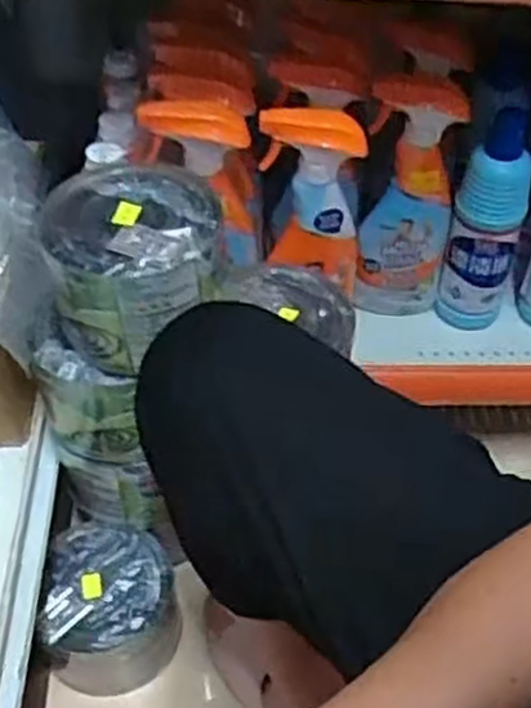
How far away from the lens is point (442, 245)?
2.987 ft

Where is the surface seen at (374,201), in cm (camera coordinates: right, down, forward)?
(11.2, -15.5, 88.7)

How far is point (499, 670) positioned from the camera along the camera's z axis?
399mm

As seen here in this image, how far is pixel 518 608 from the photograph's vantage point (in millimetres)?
403

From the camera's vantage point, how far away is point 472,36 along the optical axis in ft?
2.781

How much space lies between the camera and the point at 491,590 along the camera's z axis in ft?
1.360

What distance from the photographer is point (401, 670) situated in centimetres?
41.8

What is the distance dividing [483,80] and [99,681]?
72.3cm

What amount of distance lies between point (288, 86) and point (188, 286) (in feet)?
0.919

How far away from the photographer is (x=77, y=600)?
787 mm

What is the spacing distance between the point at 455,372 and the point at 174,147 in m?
0.375

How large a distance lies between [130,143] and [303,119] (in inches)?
5.88

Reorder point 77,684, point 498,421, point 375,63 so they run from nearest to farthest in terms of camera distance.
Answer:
1. point 77,684
2. point 375,63
3. point 498,421

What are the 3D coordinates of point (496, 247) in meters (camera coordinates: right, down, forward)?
(0.242, -0.110, 0.889)

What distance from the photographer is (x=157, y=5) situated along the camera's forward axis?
2.781 feet

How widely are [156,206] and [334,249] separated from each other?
21.2cm

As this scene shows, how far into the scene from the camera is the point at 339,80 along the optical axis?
0.806m

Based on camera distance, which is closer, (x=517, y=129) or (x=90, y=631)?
(x=90, y=631)

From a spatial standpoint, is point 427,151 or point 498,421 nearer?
point 427,151

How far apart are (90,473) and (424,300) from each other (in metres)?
0.417

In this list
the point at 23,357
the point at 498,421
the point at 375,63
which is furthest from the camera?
the point at 498,421

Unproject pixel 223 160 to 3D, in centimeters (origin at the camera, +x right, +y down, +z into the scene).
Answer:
(-3.5, -16.7, 77.4)

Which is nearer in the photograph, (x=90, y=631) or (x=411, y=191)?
(x=90, y=631)
